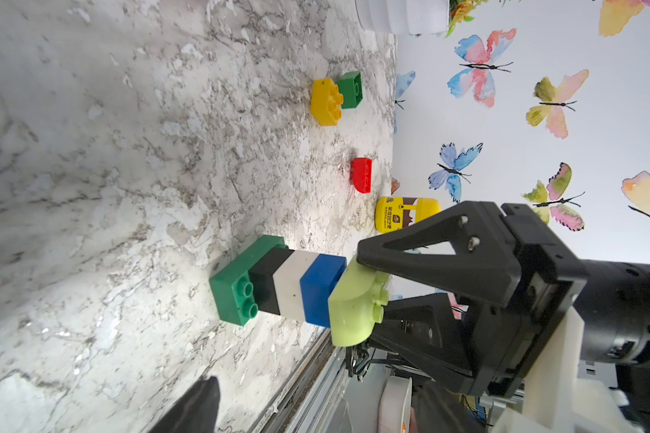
**Question:** In the approach direction, what's the distance between the fingertips and the red curved brick near (x=361, y=175) (cm)?
**Answer:** 33.1

**Question:** Range to the yellow brick near (x=326, y=102) (cm)?
**Answer:** 27.8

**Question:** How do I reposition the tool tip sideways and up or down so it's aimed at the yellow brick near (x=326, y=102) (cm)?
**Answer:** right by 1.1, up by 6.8

**Question:** Compared with the jaws, is the red curved brick near (x=361, y=175) on the left or the right?
**Answer:** right

